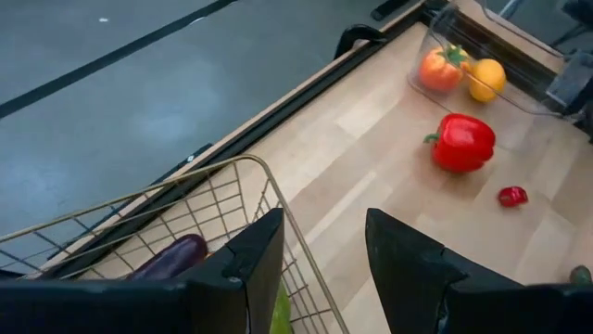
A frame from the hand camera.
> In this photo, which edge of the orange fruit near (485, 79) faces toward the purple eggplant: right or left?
left
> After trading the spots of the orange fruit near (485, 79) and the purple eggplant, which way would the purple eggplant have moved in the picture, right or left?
right
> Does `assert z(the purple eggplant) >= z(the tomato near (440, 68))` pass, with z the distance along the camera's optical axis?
no
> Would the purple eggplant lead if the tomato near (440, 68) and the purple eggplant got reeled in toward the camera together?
yes
